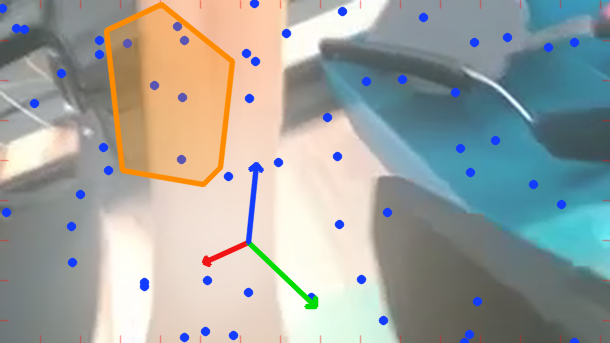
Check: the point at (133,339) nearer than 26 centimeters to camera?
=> no
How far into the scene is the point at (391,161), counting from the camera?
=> approximately 51.6 centimeters
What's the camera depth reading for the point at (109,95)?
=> approximately 55.8 centimeters
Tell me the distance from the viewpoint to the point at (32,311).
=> approximately 6.6 centimeters
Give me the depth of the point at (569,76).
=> approximately 56.1 centimeters
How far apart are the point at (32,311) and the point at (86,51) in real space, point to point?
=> approximately 48.8 centimeters
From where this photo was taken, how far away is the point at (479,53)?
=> approximately 52.5 centimeters
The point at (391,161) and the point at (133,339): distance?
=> approximately 21.3 centimeters
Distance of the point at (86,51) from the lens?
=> approximately 52.1 centimeters
